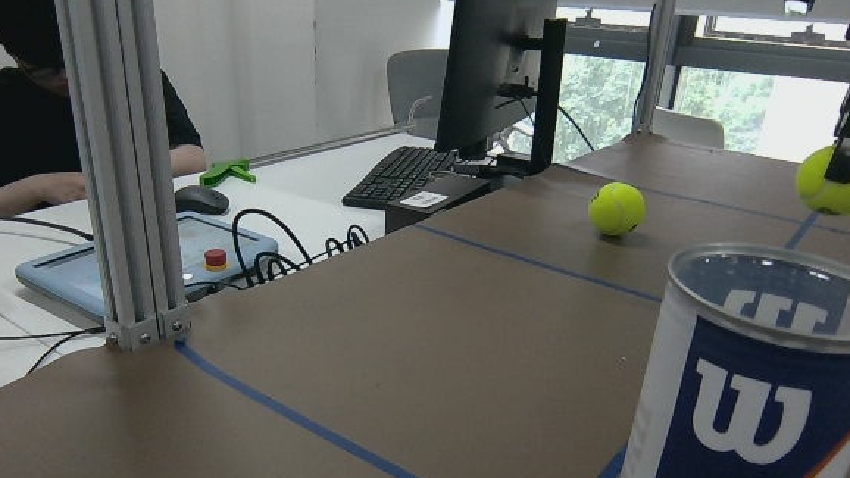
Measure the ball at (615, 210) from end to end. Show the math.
Real span ≈ 6.5 cm
Edges: (597, 228), (636, 190)
Span in pixels = √((636 - 597)² + (228 - 190)²) = 54 px
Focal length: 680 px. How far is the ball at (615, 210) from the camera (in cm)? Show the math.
Depth = focal length · real span / span in pixels = 680 · 6.5 / 54 = 81.9 cm
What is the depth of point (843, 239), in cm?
90.8
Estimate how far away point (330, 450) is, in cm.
47.6
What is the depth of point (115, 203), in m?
0.53
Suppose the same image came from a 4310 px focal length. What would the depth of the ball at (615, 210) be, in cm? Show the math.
Depth = focal length · real span / span in pixels = 4310 · 6.5 / 54 = 518.8 cm
